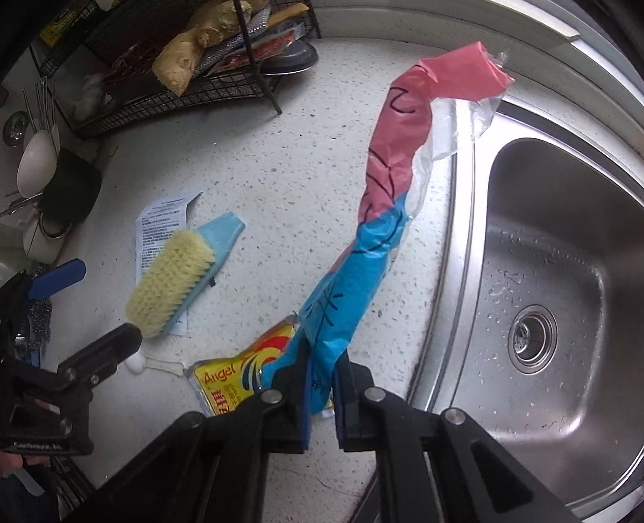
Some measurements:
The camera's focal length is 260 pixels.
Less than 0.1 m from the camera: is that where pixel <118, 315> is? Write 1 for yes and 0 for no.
0
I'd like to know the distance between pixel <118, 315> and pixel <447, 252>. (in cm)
28.5
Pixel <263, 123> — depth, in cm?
19.5
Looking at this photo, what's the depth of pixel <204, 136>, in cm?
20.9
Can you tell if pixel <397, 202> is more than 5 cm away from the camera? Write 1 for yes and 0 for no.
1
